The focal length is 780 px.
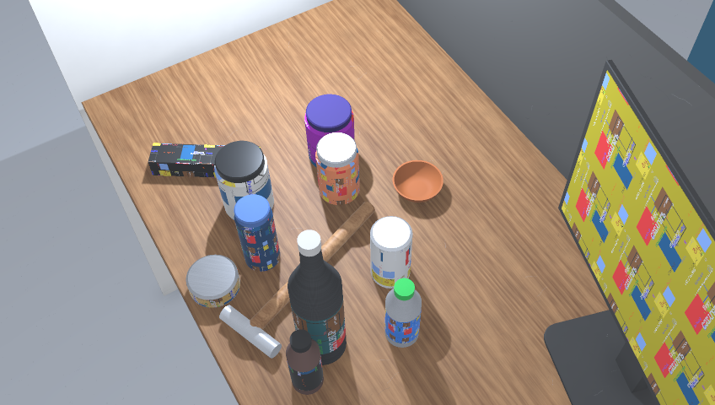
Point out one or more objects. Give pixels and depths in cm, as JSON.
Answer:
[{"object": "hammer", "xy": [282, 296], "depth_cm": 126.3}, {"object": "bottle", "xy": [402, 314], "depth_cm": 115.0}, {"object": "jar", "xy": [337, 168], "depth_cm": 131.0}]

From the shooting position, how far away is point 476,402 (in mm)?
1179

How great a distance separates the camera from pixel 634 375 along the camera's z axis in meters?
1.149

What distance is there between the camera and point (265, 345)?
1.214 m

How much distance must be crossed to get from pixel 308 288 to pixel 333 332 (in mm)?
121

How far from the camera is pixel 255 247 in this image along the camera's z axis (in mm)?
1253

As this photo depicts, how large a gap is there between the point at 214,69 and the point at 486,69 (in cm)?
54.7

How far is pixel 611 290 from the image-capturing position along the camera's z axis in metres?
1.138

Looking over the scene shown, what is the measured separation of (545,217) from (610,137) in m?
0.352

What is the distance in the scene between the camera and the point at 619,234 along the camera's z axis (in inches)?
42.29

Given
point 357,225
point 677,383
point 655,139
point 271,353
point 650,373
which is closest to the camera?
point 655,139

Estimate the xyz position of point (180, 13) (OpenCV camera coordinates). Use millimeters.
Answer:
(-347, -370, 1539)

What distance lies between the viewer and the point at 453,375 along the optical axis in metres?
1.206

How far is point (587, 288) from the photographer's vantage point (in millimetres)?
1289

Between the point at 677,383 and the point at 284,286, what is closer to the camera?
the point at 677,383

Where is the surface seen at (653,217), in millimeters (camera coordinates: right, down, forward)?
(366, 18, 973)

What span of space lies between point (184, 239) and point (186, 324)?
0.852 meters

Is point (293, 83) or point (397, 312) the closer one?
point (397, 312)
